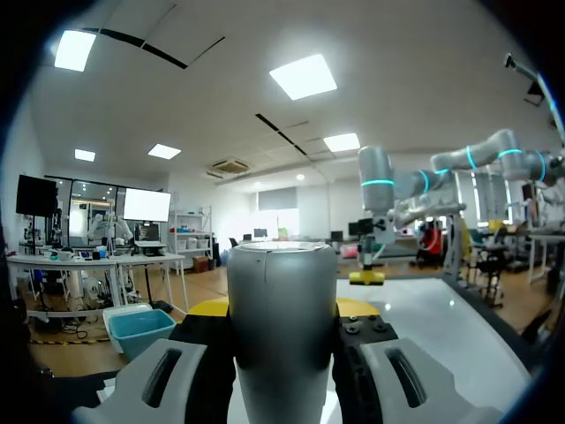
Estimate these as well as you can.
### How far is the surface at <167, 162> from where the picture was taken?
around 3.505 meters

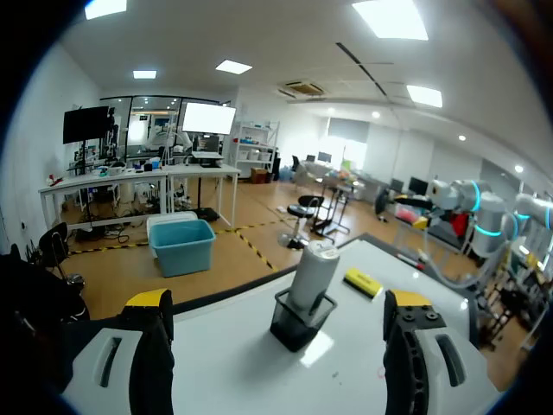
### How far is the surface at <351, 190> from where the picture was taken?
around 2.100 meters

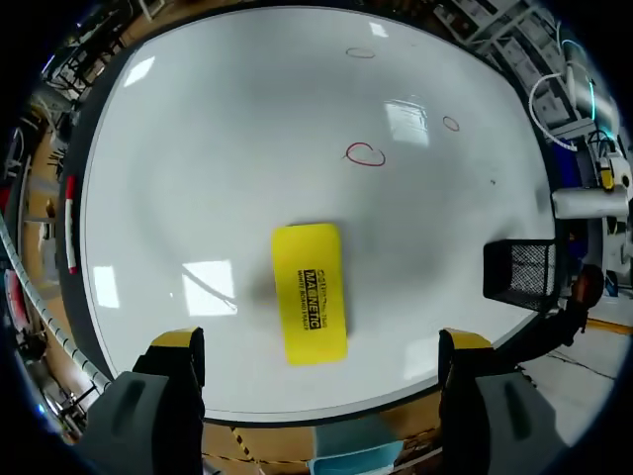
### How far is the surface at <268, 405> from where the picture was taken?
around 0.165 meters

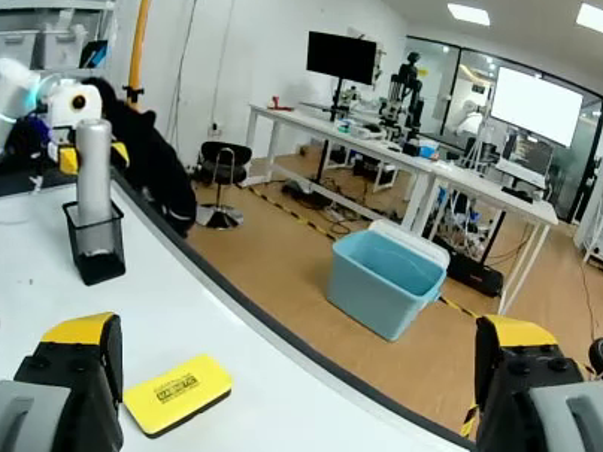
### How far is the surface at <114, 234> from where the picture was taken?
around 0.380 meters

